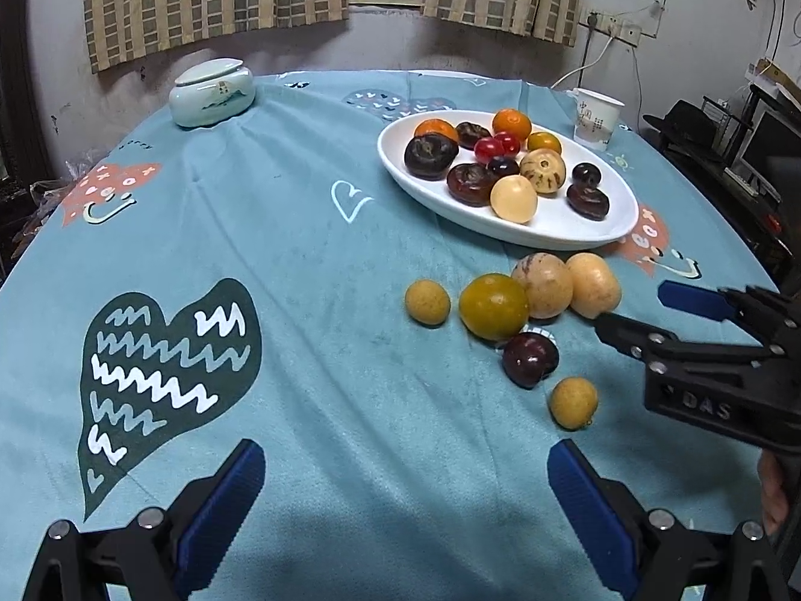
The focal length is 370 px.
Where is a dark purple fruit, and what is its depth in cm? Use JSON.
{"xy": [530, 356], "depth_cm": 18.9}
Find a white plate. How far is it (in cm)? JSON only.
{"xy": [560, 218], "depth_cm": 29.9}
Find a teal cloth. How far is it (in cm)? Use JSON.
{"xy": [406, 579], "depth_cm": 13.3}
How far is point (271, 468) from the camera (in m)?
0.16
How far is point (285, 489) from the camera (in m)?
0.15
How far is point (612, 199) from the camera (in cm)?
31.8
